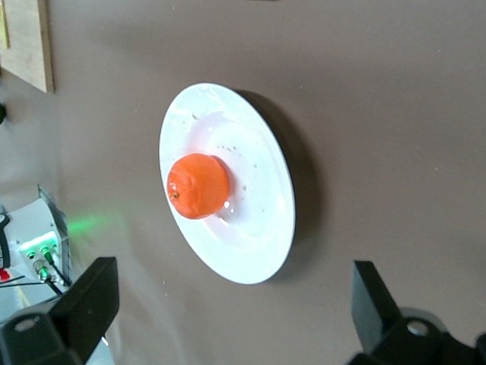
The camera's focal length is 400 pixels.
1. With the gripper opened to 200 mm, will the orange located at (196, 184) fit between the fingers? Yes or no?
yes
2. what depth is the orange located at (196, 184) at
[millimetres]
436 mm
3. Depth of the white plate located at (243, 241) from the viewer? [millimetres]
464 mm
